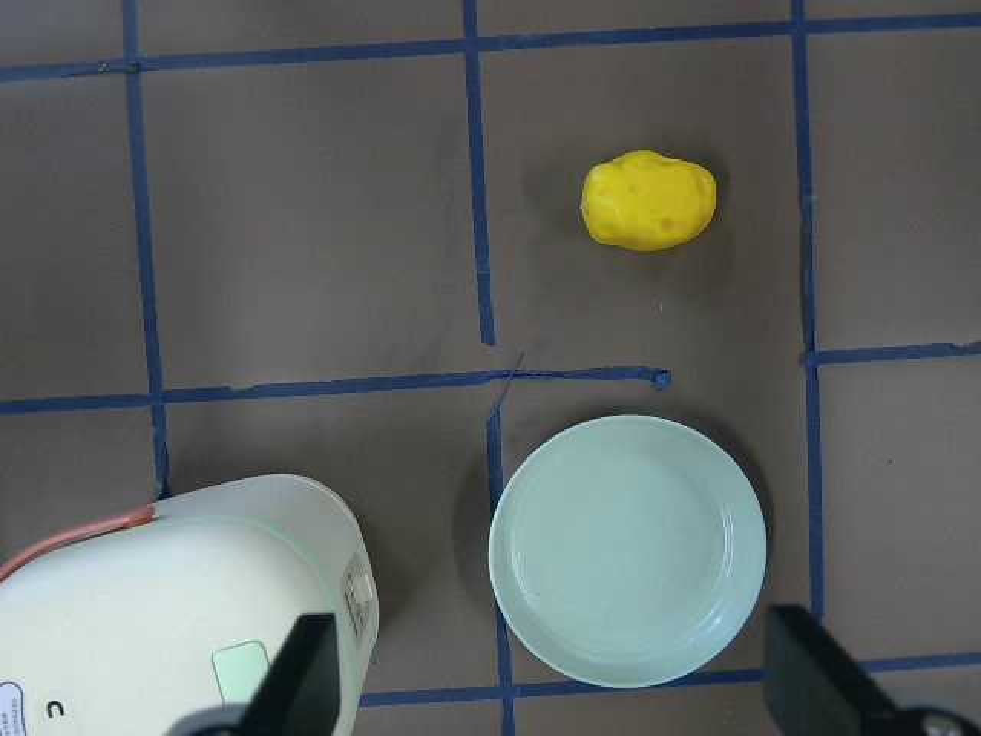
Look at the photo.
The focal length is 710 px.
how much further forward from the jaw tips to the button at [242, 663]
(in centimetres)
~17.3 centimetres
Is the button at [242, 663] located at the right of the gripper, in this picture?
no
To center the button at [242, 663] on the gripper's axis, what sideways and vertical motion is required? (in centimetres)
13.4 centimetres left, 10.5 centimetres down
